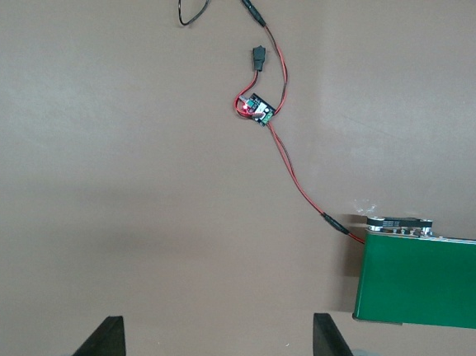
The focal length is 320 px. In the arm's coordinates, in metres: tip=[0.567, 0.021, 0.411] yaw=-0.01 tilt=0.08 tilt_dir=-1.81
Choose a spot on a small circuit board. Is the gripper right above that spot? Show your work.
Small circuit board: pixel (256, 106)
Going straight down, the gripper lands at: (239, 197)
Offset right in the image ≈ 0.031 m
Offset up in the image ≈ 0.157 m
Image right, in the arm's axes = (cos(yaw), sin(yaw)) = (cos(-0.01), sin(-0.01)) = (1.000, -0.010)
Image up, in the arm's axes = (-sin(yaw), cos(yaw)) = (0.010, 1.000)
Move = offset right · image right + offset up · image up = 0.031 · (1.000, -0.010) + 0.157 · (0.010, 1.000) = (0.033, 0.157) m
Target = tip + move = (0.567, 0.021) + (0.033, 0.157) = (0.600, 0.178) m
Length of the move = √(0.033² + 0.157²) = 0.160 m
Lined up (within 0.02 m)? 0.160 ≥ 0.02, so no
